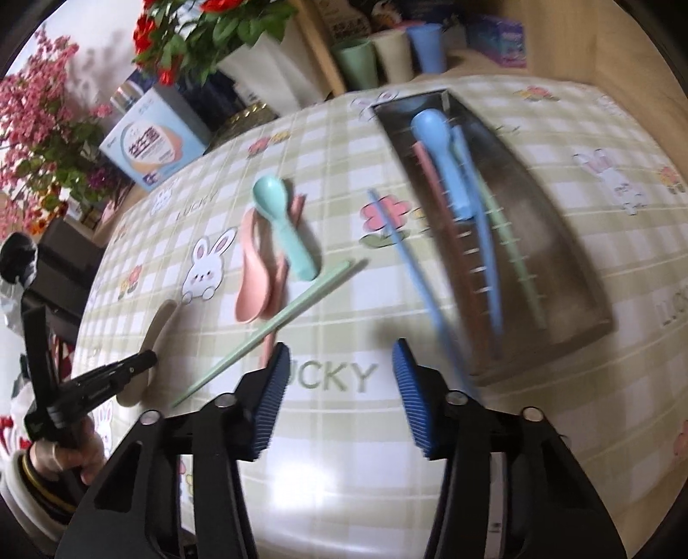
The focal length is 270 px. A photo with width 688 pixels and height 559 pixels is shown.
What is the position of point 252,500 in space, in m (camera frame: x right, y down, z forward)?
(-0.067, 0.165, 0.146)

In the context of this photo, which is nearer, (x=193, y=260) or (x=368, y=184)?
(x=368, y=184)

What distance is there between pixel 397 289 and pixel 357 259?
4.3 centimetres

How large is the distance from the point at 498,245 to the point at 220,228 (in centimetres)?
29.6

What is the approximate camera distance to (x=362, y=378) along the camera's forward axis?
167mm

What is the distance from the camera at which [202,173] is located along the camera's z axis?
16.16 inches

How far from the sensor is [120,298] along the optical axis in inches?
13.70

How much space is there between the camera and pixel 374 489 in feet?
0.42

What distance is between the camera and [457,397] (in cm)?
7.5

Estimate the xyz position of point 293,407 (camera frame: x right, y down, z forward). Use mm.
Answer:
(-33, 87, 173)

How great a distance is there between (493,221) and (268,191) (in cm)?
22.4

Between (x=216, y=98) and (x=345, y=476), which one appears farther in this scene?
(x=216, y=98)

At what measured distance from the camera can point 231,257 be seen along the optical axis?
0.27 m

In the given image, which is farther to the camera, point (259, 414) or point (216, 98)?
point (216, 98)

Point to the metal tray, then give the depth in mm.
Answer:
[538, 241], 160 mm

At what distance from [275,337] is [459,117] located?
28.3 cm

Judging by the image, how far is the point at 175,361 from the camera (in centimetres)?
23.3

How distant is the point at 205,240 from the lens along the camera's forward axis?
0.30 meters
